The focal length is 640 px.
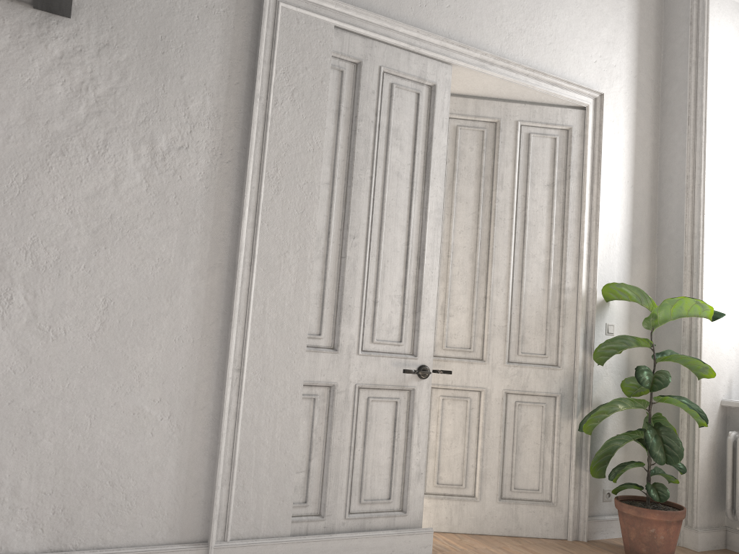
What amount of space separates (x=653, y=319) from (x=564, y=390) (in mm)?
701

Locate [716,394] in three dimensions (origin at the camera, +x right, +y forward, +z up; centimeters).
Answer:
(227, 417, -73)

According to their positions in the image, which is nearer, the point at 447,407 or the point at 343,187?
the point at 343,187

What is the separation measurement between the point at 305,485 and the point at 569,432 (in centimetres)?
179

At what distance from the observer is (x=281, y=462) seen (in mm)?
3177

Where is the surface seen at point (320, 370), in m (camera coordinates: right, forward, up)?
(-0.26, 3.32, -0.46)

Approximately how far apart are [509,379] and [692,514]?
1.43 meters

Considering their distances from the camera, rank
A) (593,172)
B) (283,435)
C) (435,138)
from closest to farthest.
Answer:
(283,435), (435,138), (593,172)

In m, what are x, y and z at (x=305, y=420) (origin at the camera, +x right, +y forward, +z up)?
(-0.33, 3.29, -0.71)

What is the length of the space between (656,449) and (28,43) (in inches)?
149

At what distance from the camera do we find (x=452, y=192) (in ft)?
13.8

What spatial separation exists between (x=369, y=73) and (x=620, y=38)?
206 centimetres

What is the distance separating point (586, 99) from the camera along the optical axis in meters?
4.29

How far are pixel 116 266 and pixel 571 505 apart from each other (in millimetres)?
3039

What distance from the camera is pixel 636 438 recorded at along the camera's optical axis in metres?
3.89

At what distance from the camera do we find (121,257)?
2.89m

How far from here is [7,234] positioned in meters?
2.69

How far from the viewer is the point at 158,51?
3023 millimetres

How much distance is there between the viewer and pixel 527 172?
4253 millimetres

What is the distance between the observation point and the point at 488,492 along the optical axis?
400 centimetres

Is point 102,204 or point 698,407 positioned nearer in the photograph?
point 102,204

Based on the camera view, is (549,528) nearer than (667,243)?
Yes

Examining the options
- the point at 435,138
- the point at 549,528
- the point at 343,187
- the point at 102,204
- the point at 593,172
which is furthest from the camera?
the point at 593,172
